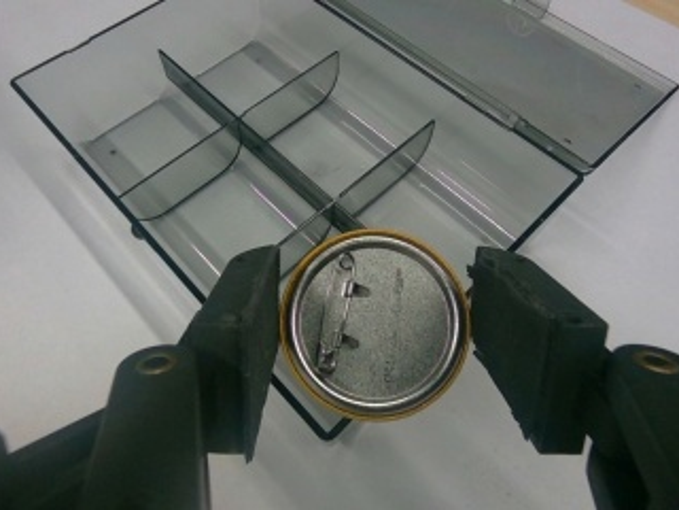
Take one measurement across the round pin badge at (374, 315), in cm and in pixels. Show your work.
Actual span: about 4.0 cm
Opposite edges: (374, 230), (374, 419)
Span in pixels = 419 - 230 = 189 px
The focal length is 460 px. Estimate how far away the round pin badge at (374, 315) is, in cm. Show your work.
Depth = focal length * actual span / span in pixels = 460 * 4.0 / 189 = 9.7 cm
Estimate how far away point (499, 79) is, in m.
0.23
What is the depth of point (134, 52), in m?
0.25
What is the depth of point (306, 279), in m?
0.10
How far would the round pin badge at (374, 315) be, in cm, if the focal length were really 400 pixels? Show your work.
Depth = focal length * actual span / span in pixels = 400 * 4.0 / 189 = 8.5 cm
